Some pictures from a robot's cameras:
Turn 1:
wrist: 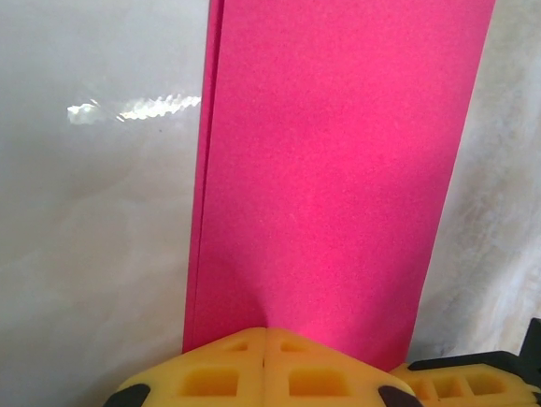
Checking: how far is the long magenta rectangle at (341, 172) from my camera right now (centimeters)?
Maybe 9.4 cm.
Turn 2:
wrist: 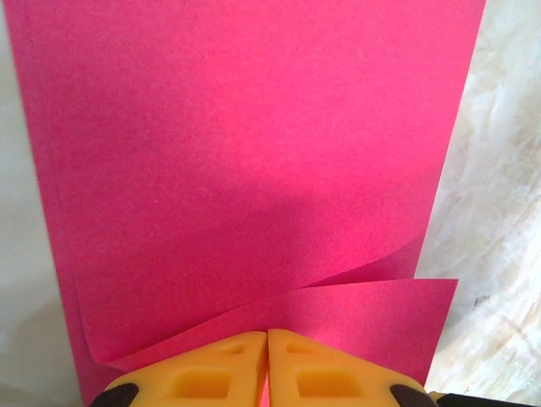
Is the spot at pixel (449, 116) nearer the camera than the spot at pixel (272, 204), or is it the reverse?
Closer: the spot at pixel (272, 204)
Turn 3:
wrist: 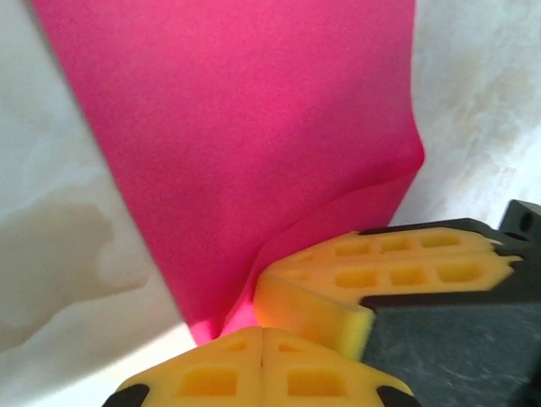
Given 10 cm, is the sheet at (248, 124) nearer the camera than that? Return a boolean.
true
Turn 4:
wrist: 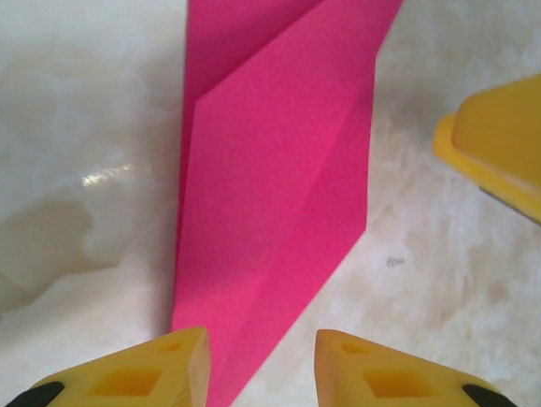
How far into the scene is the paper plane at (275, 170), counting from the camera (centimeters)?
14.8 cm, roughly.
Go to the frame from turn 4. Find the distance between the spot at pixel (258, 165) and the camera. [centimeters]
It's roughly 14.3 cm from the lens.
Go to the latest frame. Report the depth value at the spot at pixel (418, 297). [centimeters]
Somewhere near 20.6 cm.
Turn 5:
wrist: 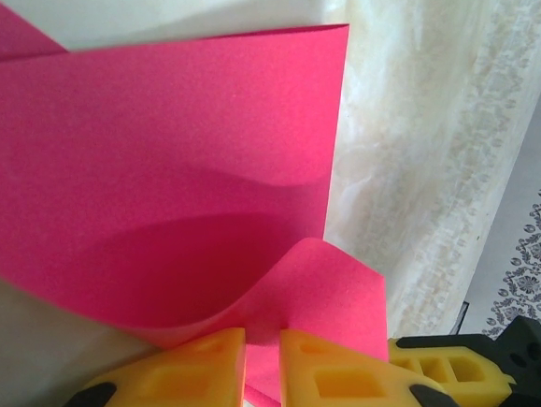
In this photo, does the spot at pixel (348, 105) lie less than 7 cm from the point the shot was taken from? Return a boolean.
false
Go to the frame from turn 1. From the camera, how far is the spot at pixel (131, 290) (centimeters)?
I'd estimate 6.6 cm.
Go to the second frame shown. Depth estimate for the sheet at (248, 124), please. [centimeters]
I'd estimate 6.7 cm.
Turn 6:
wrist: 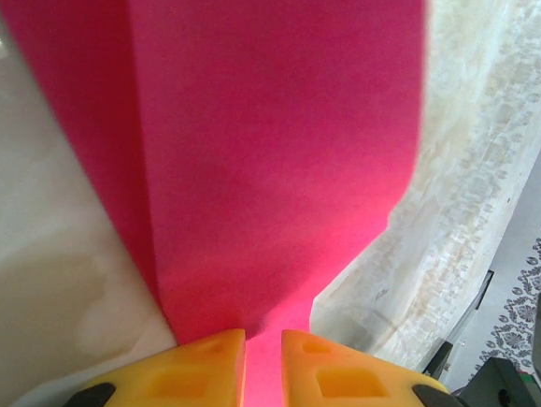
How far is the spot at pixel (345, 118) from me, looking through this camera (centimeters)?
9.5 cm, roughly.
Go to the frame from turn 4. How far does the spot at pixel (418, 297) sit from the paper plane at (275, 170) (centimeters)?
roughly 12.0 cm
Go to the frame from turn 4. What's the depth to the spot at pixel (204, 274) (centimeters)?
Estimated at 13.3 cm.
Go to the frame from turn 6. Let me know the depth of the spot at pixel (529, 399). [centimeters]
About 12.7 cm.
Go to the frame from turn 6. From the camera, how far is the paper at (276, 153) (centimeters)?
It's roughly 7.9 cm from the lens.
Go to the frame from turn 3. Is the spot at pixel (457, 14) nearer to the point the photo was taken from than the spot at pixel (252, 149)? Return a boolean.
false
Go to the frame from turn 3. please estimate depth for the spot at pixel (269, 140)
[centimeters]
That's 8.9 cm.
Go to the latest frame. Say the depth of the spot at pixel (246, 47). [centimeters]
That's 6.4 cm.
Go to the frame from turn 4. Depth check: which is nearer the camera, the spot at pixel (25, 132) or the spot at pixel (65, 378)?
It looks like the spot at pixel (65, 378) is nearer.
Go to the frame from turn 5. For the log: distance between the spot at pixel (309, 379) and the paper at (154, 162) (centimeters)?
I get 4.7 cm.
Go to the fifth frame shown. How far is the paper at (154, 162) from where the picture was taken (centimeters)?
Approximately 6.1 cm.
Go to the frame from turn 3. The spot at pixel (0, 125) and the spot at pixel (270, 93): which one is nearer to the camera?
Going with the spot at pixel (0, 125).
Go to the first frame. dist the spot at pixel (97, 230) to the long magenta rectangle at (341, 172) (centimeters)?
5.9 cm or so.
